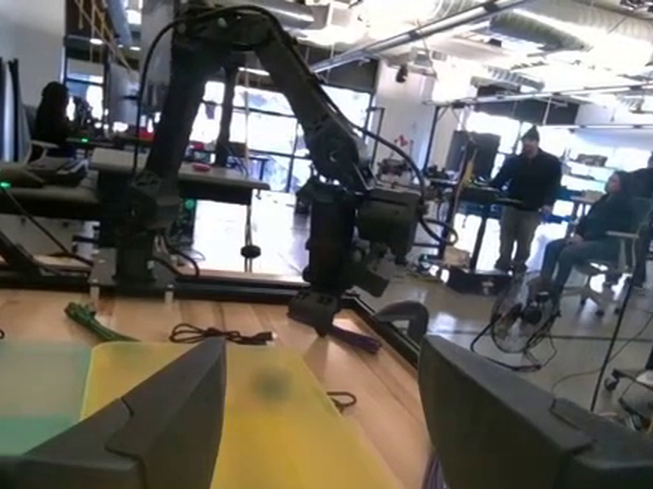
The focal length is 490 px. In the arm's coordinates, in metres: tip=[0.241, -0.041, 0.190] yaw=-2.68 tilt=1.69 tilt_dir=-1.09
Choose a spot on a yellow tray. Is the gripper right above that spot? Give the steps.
Yellow tray: pixel (303, 488)
Where the gripper would land: below the picture
Error right in the picture: about 0.041 m
Error up in the picture: about 0.225 m
Picture right, in the arm's axes = (cos(yaw), sin(yaw)) = (cos(-2.68), sin(-2.68)) = (-0.895, -0.445)
Picture up, in the arm's axes = (-sin(yaw), cos(yaw)) = (0.445, -0.895)
Move = error right * picture right + error up * picture up = 0.041 * (-0.895, -0.445) + 0.225 * (0.445, -0.895) = (0.063, -0.220) m
Target = tip + move = (0.241, -0.041) + (0.063, -0.220) = (0.304, -0.261) m
Distance to move = sqrt(0.063^2 + (-0.220)^2) = 0.229 m
Lined up (within 0.02 m)? 0.229 >= 0.02, so no
